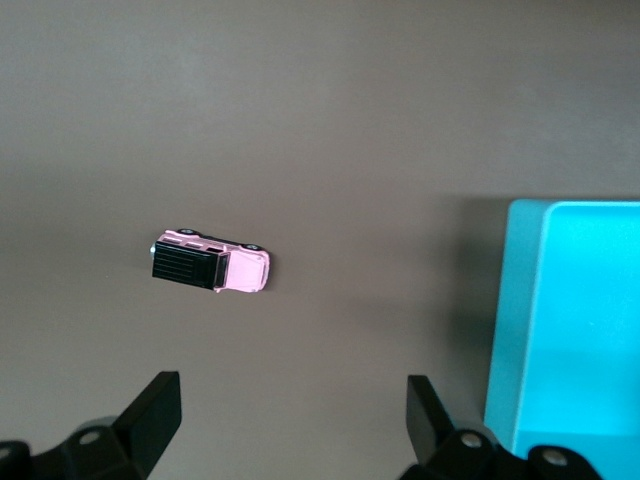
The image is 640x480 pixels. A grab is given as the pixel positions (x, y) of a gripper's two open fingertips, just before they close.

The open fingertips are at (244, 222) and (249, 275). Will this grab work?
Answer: No

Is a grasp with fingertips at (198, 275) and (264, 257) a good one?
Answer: No

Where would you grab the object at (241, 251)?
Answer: [[214, 299], [217, 224]]

